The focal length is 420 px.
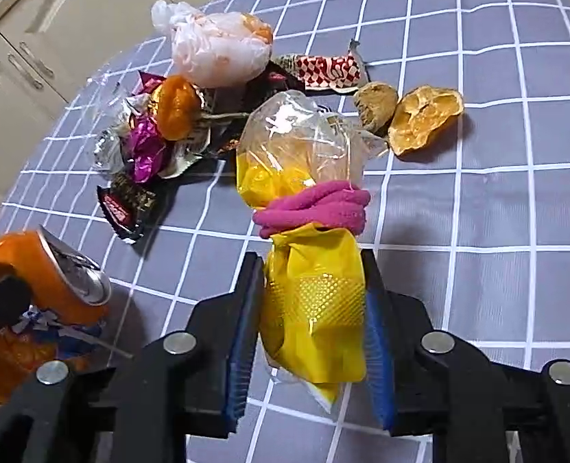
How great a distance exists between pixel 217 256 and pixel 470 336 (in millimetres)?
129

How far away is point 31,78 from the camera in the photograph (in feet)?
3.177

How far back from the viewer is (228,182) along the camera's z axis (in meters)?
0.239

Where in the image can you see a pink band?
[317, 208]

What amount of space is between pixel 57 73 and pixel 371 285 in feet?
3.952

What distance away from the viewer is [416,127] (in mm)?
188

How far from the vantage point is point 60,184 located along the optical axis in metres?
0.328

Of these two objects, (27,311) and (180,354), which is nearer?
(180,354)

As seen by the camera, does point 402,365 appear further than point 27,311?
No

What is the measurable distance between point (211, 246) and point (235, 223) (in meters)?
0.018

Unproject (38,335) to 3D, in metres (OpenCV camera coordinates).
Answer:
(-0.125, 0.058, 0.185)

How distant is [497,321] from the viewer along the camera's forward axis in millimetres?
144

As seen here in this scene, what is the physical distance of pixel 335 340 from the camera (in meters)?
0.104

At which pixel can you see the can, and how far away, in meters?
[32,284], 0.167 meters

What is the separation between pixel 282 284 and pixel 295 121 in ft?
0.158

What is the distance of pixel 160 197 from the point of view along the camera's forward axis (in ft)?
0.846

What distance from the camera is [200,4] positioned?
1147mm

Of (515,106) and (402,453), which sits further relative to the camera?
(515,106)

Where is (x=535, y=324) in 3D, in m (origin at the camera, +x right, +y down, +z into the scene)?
(0.092, 0.039, 0.136)
